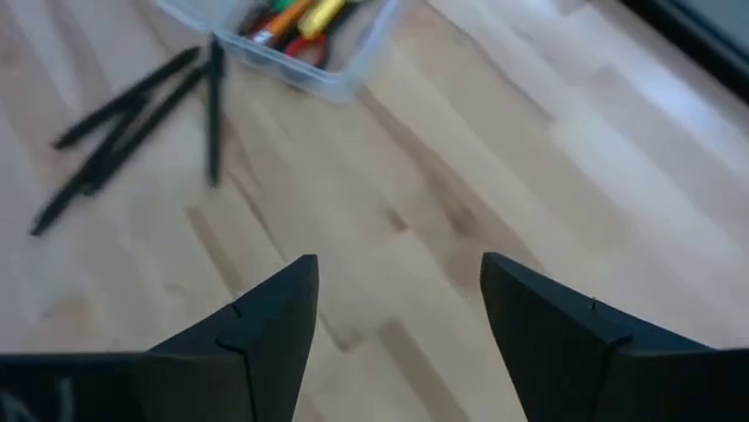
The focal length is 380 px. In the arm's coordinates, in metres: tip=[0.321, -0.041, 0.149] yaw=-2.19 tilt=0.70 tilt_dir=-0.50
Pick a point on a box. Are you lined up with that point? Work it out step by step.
Box: at (314, 73)
Where the gripper would land if lowered straight down: (411, 315)
Gap right in the picture: about -0.069 m
Gap up in the picture: about 0.180 m
Picture right, in the arm's axes = (cos(yaw), sin(yaw)) = (cos(-2.19), sin(-2.19)) = (-0.580, -0.814)
Picture up, in the arm's axes = (-sin(yaw), cos(yaw)) = (0.814, -0.580)
Move = gap right * picture right + gap up * picture up = -0.069 * (-0.580, -0.814) + 0.180 * (0.814, -0.580) = (0.187, -0.048) m
Target = tip + move = (0.321, -0.041) + (0.187, -0.048) = (0.508, -0.089) m
Distance to move = sqrt(0.187^2 + (-0.048)^2) = 0.193 m
Lined up (within 0.02 m)? 0.193 >= 0.02, so no
